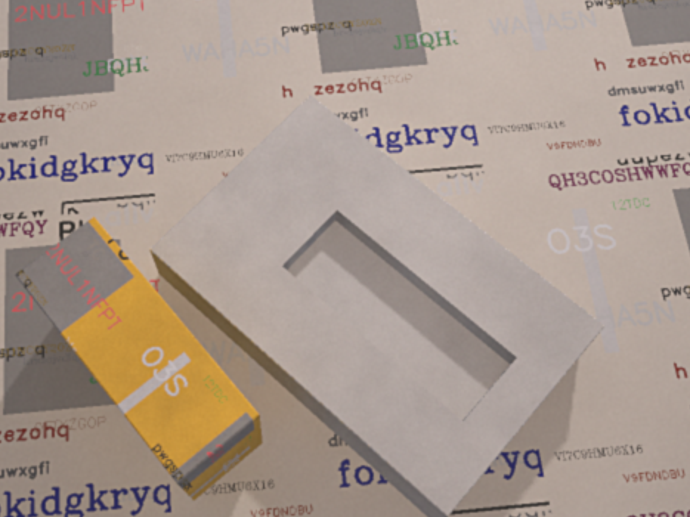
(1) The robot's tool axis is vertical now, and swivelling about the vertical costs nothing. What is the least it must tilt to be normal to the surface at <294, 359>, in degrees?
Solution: 0°
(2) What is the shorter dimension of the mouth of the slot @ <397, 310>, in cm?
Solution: 4.6 cm
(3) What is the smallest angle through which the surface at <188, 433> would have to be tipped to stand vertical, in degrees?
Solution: 90°
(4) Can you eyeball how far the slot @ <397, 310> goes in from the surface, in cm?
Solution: 1.5 cm
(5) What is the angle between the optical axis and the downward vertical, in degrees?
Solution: 21°
